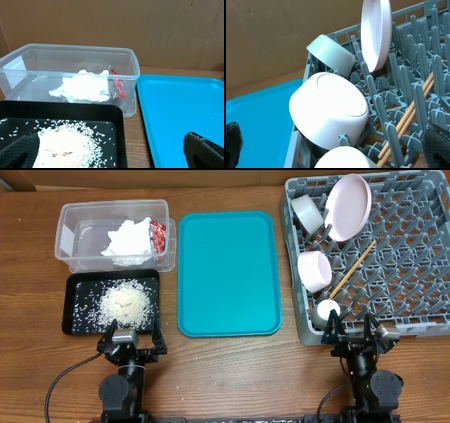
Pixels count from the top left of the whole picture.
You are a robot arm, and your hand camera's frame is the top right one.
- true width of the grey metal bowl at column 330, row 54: 0.053 m
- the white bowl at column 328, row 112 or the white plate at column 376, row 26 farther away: the white plate
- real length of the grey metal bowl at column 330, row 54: 0.103 m
